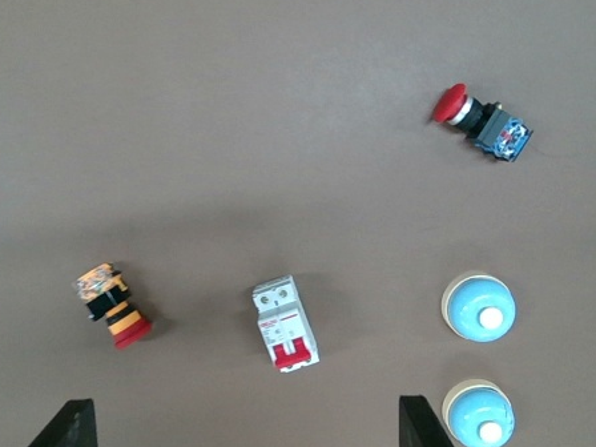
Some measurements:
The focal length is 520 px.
Width-wise, the white circuit breaker comes in at 40 mm.
The longest side of the white circuit breaker is approximately 77 mm.
A grasp on the light-blue bell near (478, 303) requires a jaw opening of about 63 mm.
From the lens, the light-blue bell near (478, 303) is about 458 mm away.
